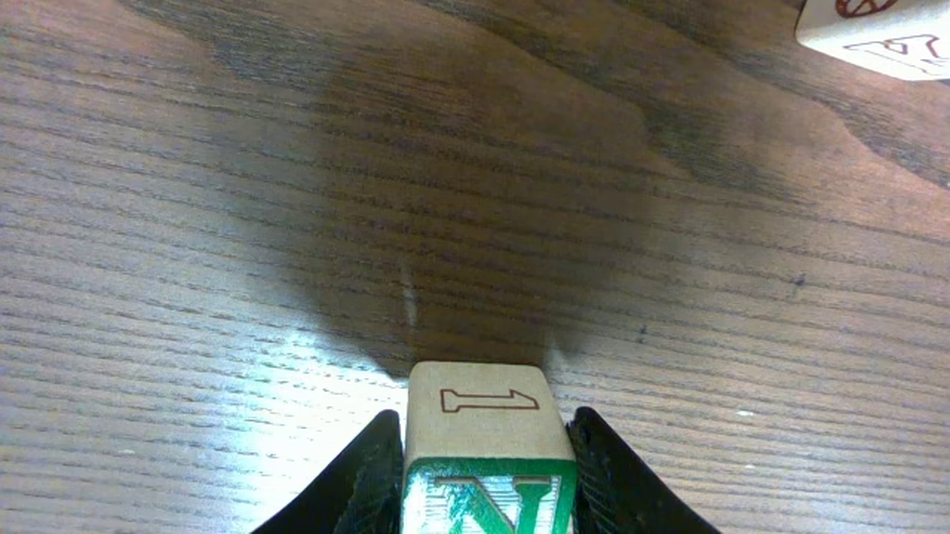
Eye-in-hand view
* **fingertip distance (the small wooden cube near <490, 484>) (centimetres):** 1.9
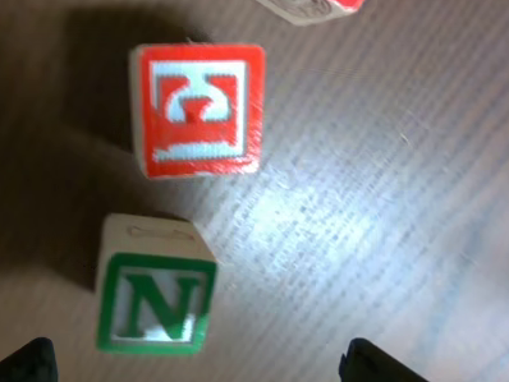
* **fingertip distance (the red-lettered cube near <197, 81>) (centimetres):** 6.4
